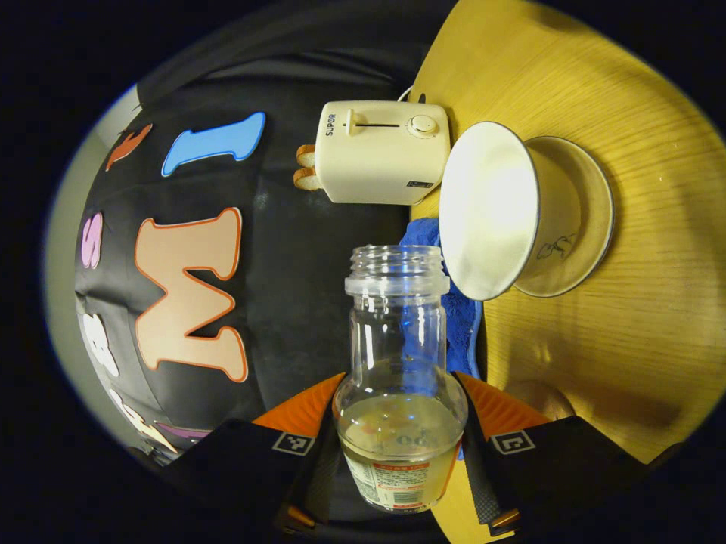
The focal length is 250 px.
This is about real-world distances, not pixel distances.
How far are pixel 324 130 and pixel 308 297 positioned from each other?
0.330m

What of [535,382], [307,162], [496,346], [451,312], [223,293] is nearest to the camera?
[535,382]

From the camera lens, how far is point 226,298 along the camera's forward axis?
423 mm

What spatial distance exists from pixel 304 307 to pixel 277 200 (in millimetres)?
245

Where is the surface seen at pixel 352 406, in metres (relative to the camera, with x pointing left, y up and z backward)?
(0.006, -0.061, -0.083)

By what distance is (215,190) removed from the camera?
1.475 feet

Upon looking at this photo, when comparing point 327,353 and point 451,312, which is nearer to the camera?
point 451,312

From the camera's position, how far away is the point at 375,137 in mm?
216

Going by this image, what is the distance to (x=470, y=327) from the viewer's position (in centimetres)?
21.8

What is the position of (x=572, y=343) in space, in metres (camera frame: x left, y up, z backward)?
(-0.126, -0.051, -0.101)

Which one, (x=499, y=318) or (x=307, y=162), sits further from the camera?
(x=307, y=162)

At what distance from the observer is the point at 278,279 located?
0.443 meters

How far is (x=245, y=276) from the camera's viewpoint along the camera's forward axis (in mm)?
434

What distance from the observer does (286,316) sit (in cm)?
44.3

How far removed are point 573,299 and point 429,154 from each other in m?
0.214

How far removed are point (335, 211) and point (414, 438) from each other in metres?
0.449

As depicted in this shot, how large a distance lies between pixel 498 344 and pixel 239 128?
2.194ft

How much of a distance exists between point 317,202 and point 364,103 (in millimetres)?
269

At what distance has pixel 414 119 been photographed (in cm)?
20.4

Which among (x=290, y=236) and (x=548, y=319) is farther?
(x=290, y=236)

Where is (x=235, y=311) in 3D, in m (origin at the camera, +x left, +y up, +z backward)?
(0.256, -0.086, -0.427)

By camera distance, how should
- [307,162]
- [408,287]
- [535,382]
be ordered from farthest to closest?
[307,162], [535,382], [408,287]

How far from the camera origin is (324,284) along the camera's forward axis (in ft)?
1.487
